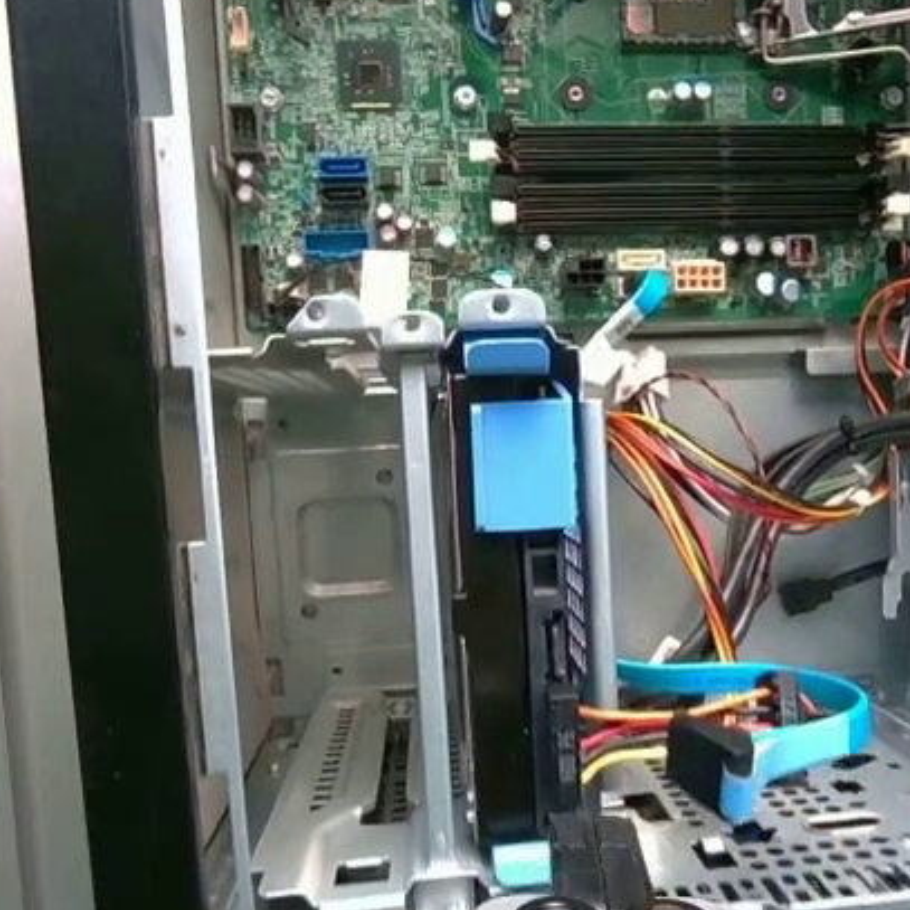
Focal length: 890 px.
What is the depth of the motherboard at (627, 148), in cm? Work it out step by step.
Actual size ≈ 22.8 cm
Edge pixels: (229, 148), (886, 148)
Size in the image = 886 − 229 = 657 px
Distance from the camera = focal length × actual size ÷ size in the image = 890 × 22.8 ÷ 657 = 30.9 cm
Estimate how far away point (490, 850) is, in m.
0.186
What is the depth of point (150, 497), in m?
0.155
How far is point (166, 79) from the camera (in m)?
0.155
